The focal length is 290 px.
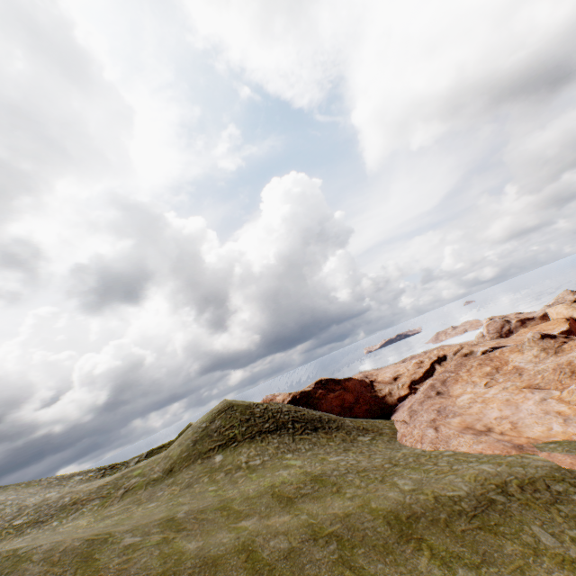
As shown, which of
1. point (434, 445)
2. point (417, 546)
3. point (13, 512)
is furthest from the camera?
point (13, 512)

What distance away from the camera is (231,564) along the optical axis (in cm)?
1162

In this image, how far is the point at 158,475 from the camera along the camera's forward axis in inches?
1150

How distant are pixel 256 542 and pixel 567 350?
156 ft

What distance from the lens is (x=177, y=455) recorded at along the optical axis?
31.1 m

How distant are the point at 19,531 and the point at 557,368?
171 feet

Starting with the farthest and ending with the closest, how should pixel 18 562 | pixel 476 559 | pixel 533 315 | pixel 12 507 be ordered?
1. pixel 533 315
2. pixel 12 507
3. pixel 18 562
4. pixel 476 559

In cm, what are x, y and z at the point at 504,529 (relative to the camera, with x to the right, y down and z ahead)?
(898, 1003, 1195)

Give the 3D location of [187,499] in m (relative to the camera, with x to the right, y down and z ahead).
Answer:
(-7.36, 15.47, 21.11)

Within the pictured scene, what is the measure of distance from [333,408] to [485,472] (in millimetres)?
32171

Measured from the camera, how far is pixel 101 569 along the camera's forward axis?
11961mm

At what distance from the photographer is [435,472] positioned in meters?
18.5

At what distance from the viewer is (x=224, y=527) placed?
48.4ft

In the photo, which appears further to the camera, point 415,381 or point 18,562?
point 415,381

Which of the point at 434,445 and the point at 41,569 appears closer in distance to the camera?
the point at 41,569

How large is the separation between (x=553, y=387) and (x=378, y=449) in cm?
1853

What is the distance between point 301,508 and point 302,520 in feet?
5.12

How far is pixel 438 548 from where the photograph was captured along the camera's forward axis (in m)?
11.3

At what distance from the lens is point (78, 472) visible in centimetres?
4784

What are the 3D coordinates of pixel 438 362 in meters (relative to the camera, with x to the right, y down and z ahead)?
(32.91, 16.21, 62.88)

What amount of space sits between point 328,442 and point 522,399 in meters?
19.3

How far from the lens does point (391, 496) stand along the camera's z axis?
1551 cm

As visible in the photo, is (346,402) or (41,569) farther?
(346,402)
